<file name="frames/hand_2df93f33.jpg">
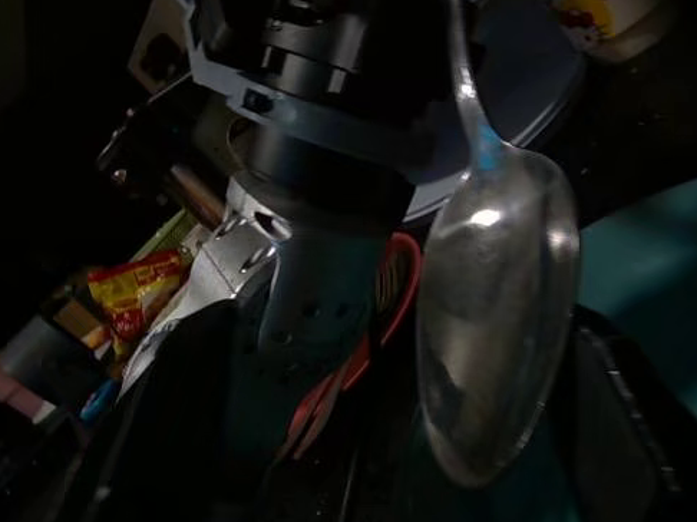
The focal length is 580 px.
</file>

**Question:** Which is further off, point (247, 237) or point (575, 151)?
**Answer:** point (575, 151)

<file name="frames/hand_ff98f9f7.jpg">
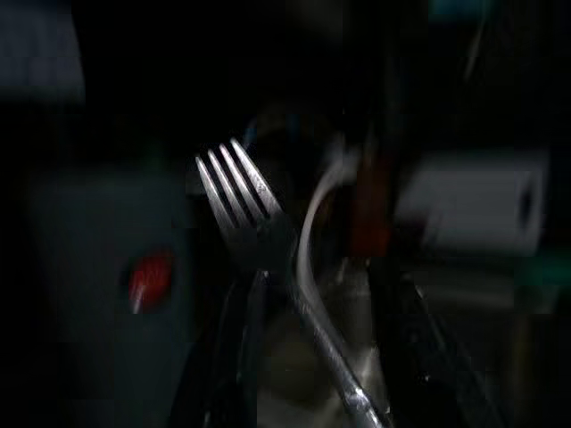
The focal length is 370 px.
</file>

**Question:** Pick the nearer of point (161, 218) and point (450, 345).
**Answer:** point (450, 345)

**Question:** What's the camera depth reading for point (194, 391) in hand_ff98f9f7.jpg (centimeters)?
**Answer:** 6.8cm

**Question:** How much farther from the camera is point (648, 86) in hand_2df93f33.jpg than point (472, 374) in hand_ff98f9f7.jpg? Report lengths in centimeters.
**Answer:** 32.9cm

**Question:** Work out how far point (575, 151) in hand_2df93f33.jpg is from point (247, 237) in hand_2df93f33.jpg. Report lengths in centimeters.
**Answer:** 30.7cm

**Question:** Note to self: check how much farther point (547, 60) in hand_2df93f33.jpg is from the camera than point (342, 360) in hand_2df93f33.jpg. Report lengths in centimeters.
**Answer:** 24.5cm

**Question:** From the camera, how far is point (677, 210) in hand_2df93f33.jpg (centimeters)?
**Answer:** 25.9cm

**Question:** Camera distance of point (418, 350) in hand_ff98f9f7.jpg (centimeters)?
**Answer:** 7.1cm

